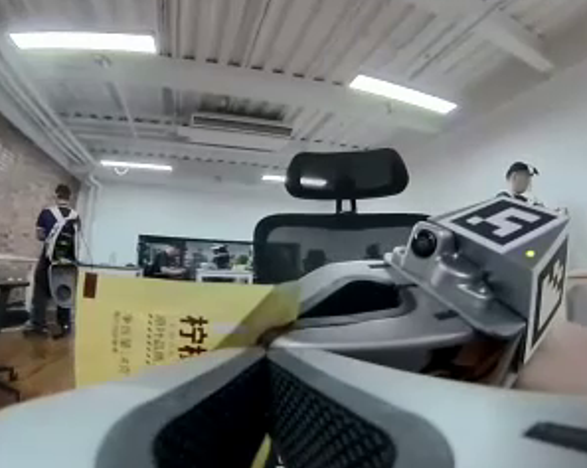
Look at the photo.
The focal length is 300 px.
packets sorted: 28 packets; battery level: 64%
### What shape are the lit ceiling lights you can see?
Long, thin rectangles

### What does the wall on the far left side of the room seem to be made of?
Brick

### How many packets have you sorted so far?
28 packets

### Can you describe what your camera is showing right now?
Gripper jaws hold a yellow packet with Chinese characters in a bright room, with a black office chair, a grey device bearing black-and-white markers, and two people in the background.

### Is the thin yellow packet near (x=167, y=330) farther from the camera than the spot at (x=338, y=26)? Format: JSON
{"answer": false}

